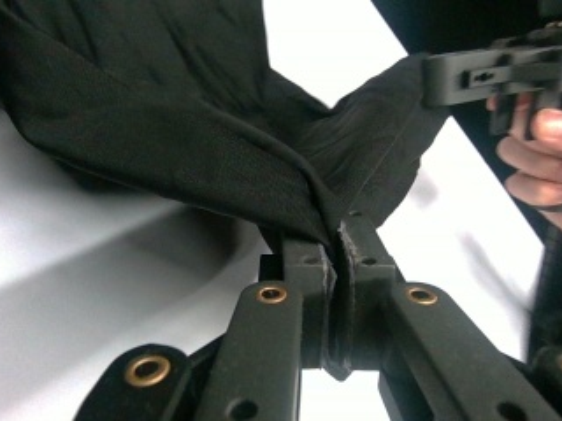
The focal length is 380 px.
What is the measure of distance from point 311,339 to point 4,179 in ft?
0.372

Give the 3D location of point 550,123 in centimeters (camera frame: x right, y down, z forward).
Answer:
(14.7, -4.7, 20.3)

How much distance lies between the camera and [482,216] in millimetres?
368

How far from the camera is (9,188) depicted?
0.126 m

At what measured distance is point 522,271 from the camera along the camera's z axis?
1.229 feet

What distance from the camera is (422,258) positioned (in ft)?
0.875

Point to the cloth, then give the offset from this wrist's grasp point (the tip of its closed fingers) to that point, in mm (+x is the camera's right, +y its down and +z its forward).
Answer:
(180, 132), offset (-41, -30, -1)

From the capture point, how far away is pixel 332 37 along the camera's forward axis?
33.8 centimetres

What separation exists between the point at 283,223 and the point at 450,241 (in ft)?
0.801

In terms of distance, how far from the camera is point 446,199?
33.5cm

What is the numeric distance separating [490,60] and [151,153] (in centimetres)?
17.5

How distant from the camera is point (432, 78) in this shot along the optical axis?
187 mm

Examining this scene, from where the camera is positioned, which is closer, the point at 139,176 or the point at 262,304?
the point at 262,304

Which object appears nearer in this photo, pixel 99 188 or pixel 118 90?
pixel 118 90

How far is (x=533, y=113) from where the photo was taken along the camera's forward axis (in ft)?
0.703

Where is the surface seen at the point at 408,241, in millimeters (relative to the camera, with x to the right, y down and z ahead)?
(89, 21, 265)

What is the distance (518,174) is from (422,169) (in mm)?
85

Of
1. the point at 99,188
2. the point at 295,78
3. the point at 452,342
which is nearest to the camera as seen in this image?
the point at 452,342
